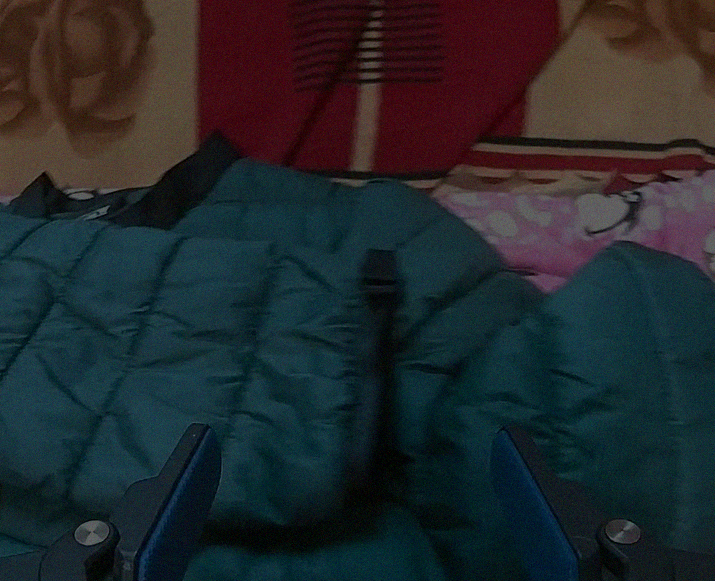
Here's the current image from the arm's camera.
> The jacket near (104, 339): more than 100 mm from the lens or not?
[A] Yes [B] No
[A]
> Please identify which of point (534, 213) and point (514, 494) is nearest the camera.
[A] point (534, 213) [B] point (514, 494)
[B]
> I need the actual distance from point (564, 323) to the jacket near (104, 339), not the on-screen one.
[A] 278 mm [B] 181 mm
[B]
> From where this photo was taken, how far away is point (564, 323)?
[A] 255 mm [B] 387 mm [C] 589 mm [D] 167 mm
[D]
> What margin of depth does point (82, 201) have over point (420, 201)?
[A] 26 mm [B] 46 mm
[B]
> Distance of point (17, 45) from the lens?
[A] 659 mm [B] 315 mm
[B]
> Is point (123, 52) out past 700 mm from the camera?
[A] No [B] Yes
[A]
